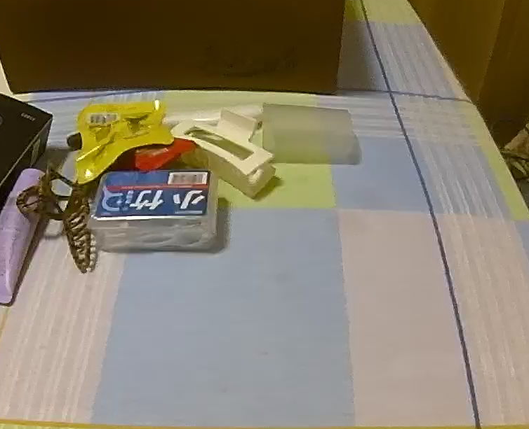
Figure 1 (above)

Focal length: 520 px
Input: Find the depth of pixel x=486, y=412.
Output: 29.2 cm
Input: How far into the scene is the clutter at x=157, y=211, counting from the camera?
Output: 34.1 cm
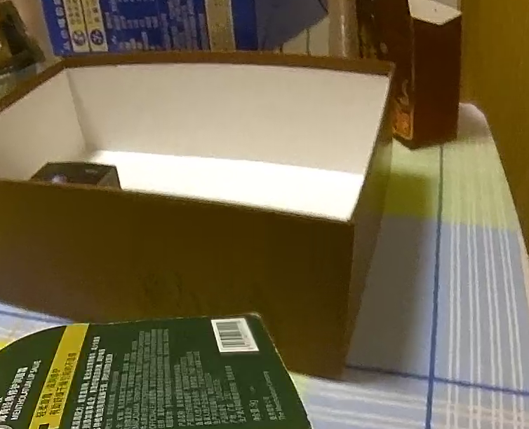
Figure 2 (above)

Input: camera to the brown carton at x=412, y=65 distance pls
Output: 50.4 cm
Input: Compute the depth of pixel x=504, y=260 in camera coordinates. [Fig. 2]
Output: 40.1 cm
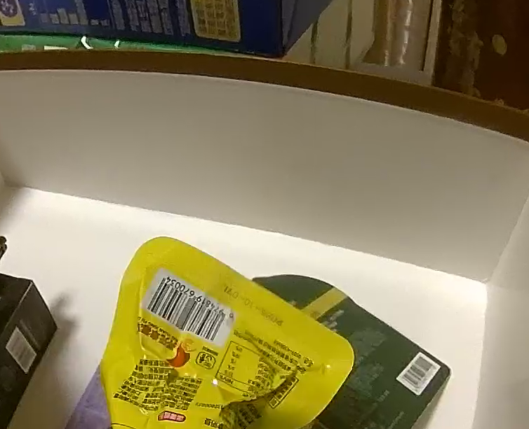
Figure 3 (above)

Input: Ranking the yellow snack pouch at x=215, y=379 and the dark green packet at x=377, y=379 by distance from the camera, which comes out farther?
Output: the dark green packet
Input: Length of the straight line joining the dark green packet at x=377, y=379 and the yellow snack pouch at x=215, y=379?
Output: 13.1 cm
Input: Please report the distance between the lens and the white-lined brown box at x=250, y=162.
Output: 28.0 cm
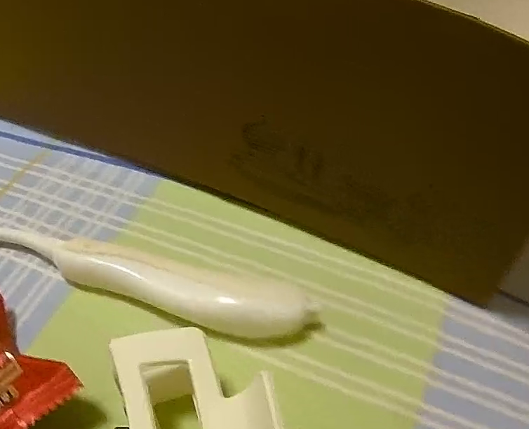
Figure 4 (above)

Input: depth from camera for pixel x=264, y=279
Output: 20.4 cm
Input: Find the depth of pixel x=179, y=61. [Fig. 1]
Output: 48.2 cm
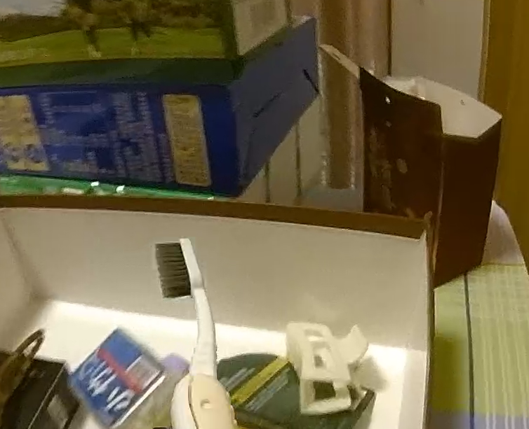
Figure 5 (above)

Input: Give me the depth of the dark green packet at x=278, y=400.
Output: 31.7 cm
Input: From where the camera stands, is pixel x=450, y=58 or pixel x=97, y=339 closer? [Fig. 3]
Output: pixel x=97, y=339
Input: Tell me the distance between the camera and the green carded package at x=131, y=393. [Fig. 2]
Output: 11.3 cm
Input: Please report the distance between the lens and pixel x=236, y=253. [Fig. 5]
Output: 37.2 cm
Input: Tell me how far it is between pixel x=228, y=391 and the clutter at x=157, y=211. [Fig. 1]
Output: 12.6 cm
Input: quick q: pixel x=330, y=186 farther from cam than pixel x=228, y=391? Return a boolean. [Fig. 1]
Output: true
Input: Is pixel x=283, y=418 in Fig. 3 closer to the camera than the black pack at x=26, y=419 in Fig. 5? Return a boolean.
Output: true
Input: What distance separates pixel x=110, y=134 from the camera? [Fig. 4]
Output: 25.9 cm
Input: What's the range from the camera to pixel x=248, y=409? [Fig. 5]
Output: 30.9 cm
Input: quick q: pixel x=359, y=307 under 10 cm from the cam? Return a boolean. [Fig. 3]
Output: false
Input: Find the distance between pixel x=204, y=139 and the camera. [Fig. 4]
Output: 23.3 cm
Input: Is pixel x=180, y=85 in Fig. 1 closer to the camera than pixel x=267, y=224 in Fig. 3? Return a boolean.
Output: false
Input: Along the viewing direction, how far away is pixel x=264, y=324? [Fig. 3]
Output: 12.6 cm
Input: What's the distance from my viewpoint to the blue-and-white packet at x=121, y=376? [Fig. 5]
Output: 31.1 cm
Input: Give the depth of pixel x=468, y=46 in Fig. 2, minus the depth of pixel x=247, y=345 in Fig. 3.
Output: 50.7 cm
